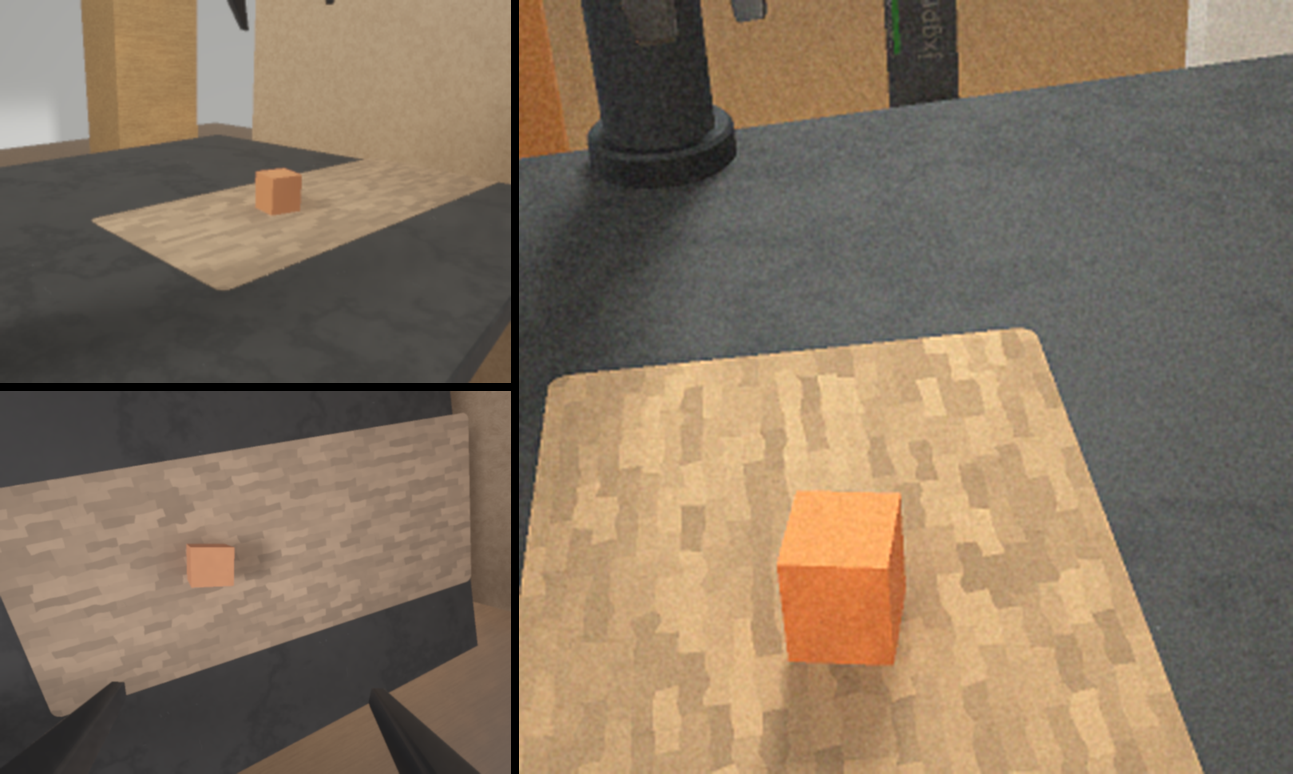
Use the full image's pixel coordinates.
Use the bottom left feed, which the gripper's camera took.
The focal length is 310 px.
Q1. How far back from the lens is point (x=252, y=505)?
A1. 35.2 cm.

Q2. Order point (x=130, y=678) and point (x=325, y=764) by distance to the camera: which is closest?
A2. Point (x=130, y=678).

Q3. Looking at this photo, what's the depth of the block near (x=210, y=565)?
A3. 30.4 cm.

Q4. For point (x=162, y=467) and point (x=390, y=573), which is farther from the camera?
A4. Point (x=390, y=573).

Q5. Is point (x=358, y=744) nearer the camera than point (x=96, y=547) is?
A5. Nope.

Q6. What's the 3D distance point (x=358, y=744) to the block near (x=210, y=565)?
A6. 154.4 cm.

